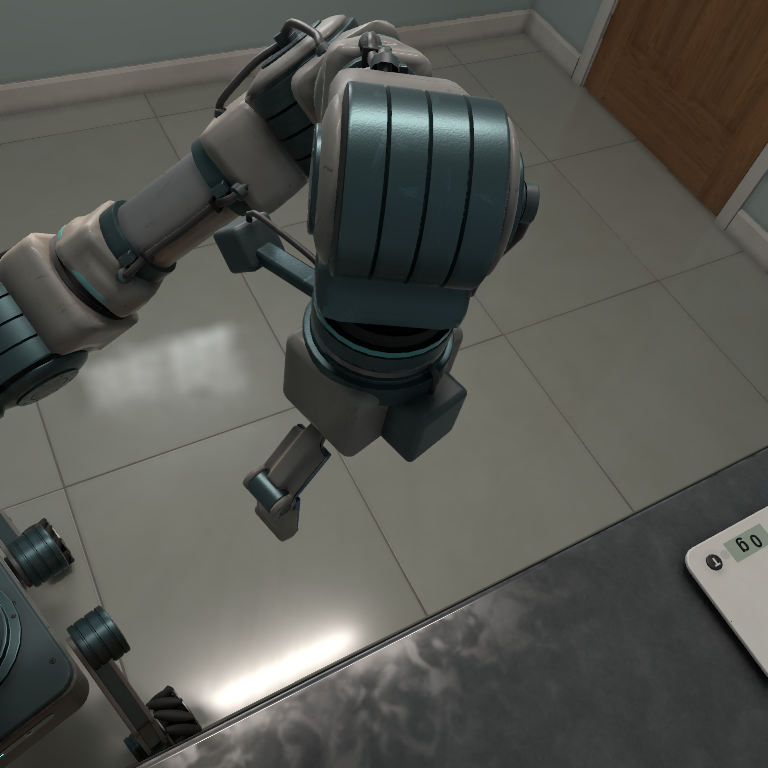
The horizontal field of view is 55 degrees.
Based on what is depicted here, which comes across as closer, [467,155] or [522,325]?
[467,155]

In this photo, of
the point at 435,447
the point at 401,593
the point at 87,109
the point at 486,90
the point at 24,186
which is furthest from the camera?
the point at 486,90

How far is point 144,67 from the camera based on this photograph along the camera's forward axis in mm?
2391

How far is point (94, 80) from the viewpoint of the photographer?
234.2 centimetres

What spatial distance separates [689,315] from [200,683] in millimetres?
1726

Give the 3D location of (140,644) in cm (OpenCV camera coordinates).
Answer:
(-48.8, 52.2, 146.7)

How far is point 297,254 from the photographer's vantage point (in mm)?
2144

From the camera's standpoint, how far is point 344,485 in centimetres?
173.8

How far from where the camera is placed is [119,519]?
160.8cm

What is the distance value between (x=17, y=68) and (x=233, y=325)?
1094mm

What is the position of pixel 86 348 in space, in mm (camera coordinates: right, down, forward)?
(-266, -32, 656)

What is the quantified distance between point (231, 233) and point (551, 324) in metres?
1.867

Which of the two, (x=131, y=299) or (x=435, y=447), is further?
(x=435, y=447)

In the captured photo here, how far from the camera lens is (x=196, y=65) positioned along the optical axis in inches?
97.23

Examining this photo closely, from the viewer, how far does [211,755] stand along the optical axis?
2.077 ft

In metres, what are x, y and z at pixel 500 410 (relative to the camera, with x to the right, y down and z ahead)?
(0.307, 0.070, 1.932)

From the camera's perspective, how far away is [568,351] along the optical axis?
2087 mm

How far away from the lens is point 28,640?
3.515ft

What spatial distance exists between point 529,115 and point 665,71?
48.1 cm

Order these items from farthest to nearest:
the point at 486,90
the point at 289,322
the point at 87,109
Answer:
1. the point at 486,90
2. the point at 87,109
3. the point at 289,322

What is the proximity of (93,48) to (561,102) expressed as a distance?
167.1cm

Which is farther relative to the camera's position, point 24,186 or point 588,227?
point 588,227

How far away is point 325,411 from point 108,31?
236.0 cm
